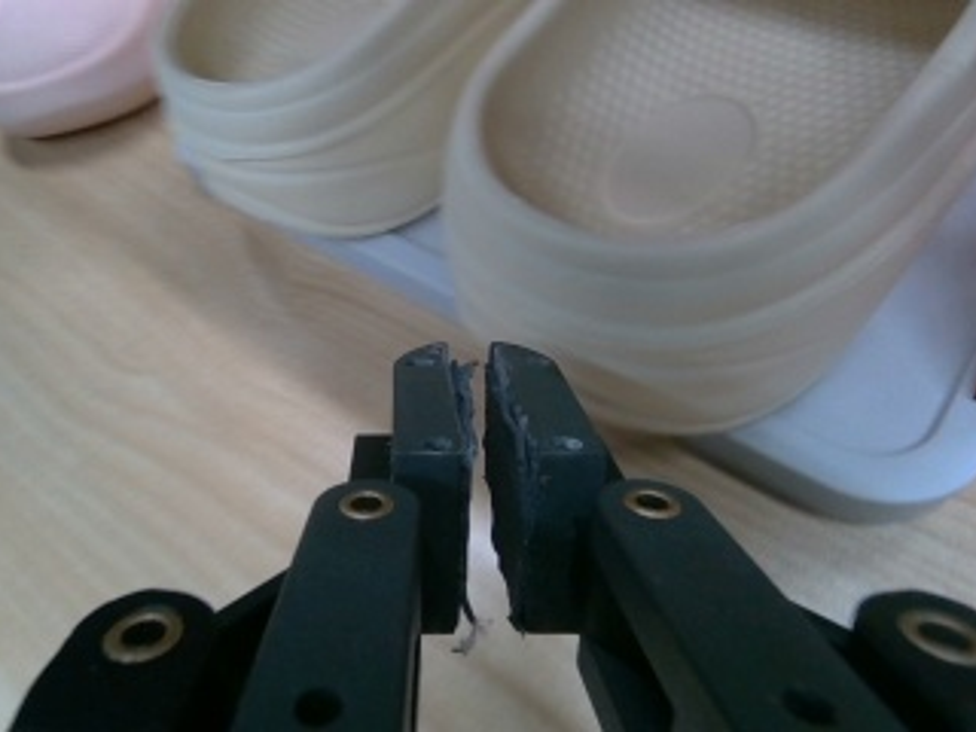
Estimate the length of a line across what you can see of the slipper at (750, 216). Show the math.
True span ≈ 8.6 cm
Edges: (443, 216), (940, 216)
Span in the image = 940 − 443 = 497 px
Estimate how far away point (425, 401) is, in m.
0.088
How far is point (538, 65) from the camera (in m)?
0.132
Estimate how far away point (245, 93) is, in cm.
14.4
